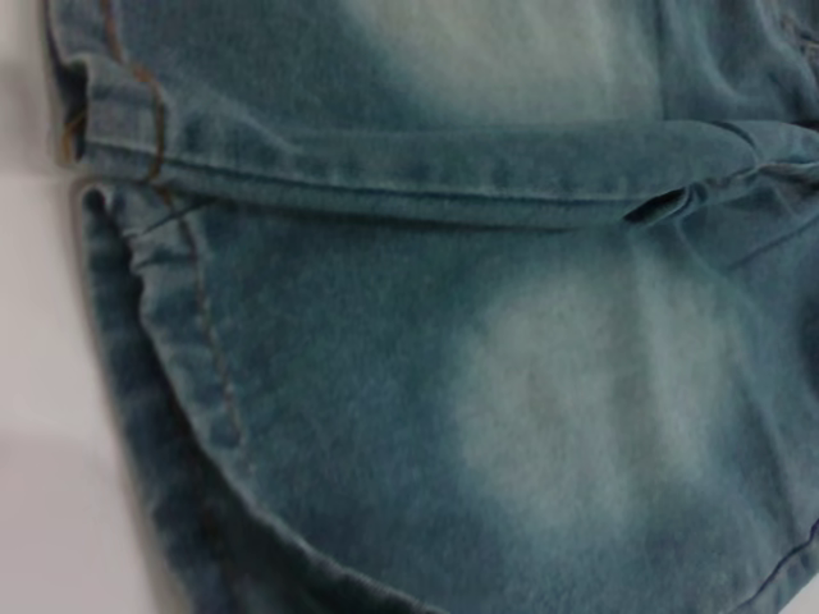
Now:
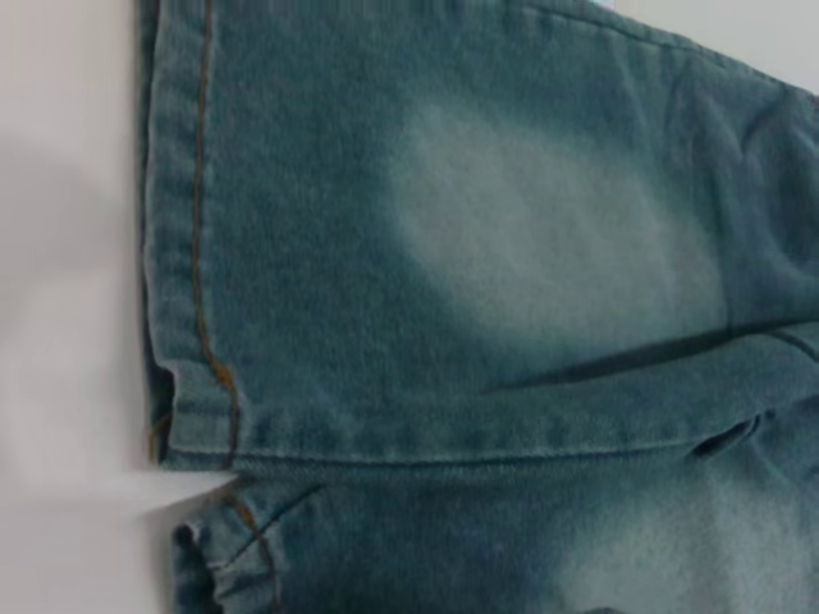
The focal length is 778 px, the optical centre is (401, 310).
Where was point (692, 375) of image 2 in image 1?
[634, 137]
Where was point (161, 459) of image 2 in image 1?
[79, 157]
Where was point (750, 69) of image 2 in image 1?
out of view
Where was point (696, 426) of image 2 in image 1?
[636, 183]
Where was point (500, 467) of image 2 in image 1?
[445, 202]
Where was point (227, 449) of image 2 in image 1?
[153, 149]
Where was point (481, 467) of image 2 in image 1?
[425, 199]
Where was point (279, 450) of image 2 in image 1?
[213, 159]
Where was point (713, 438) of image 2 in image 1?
[652, 204]
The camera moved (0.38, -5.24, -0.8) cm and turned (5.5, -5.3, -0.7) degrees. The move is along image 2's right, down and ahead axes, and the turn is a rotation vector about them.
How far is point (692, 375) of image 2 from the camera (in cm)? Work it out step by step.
Match in image 1: (634, 137)
Lens distortion: small
With the camera's turn undone = (634, 137) rotated by (-5.5, 5.3, 0.7) degrees = (712, 213)
Parallax in y = 213 - 375 = -162 px
Pixels from centre = 213 - 310 = -97 px
Depth = (focal length * move down - pixels from centre * move ahead) / parallax = (778 * (-5.24) - (-97) * (-0.8)) / (-162) = (-4076.72 - 77.6) / (-162) = -4154.32 / (-162) = 25.6 cm
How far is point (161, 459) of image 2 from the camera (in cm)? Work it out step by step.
Match in image 1: (79, 157)
Lens distortion: small
With the camera's turn undone = (79, 157) rotated by (-5.5, 5.3, 0.7) degrees = (166, 234)
Parallax in y = 234 - 459 = -225 px
Pixels from centre = 234 - 310 = -76 px
Depth = (focal length * move down - pixels from centre * move ahead) / parallax = (778 * (-5.24) - (-76) * (-0.8)) / (-225) = (-4076.72 - 60.8) / (-225) = -4137.52 / (-225) = 18.4 cm
